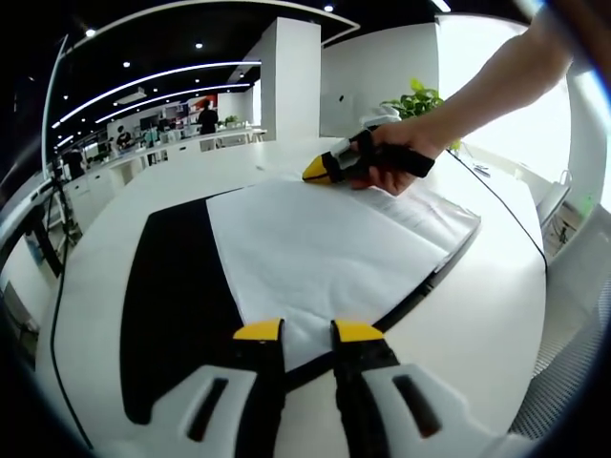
Operator: Is the blank page at (315, 249) at less than 0.37 m from the camera? True or false?
Robot: True.
Operator: What is the distance between the camera and the surface at (300, 66)? Reply in plain English.
Robot: The z-distance from the camera to the surface at (300, 66) is 2.198 m.
Operator: Find the real distance, not the image one, between the blank page at (315, 249) and the surface at (280, 189). Reply in plain English.
Robot: The direct distance between the blank page at (315, 249) and the surface at (280, 189) works out to 0.166 m.
Operator: Can you estimate how far the surface at (300, 66) is from the surface at (310, 361)? Reply in plain English.
Robot: The direct distance between the surface at (310, 361) and the surface at (300, 66) works out to 3.211 m.
Operator: farther from camera: the surface at (280, 189) or the surface at (310, 361)? Reply in plain English.
Robot: Comparing the surface at (280, 189) with the surface at (310, 361), the object at greater depth is the surface at (280, 189).
Operator: Who is nearer to the camera, the surface at (356, 113) or the surface at (346, 168)? Reply in plain English.
Robot: Comparing how far the surface at (356, 113) and the surface at (346, 168) are from the camera, the nearer is the surface at (346, 168).
Operator: is the surface at (139, 270) further away than 0.1 m from cam
True or false?
Robot: True.
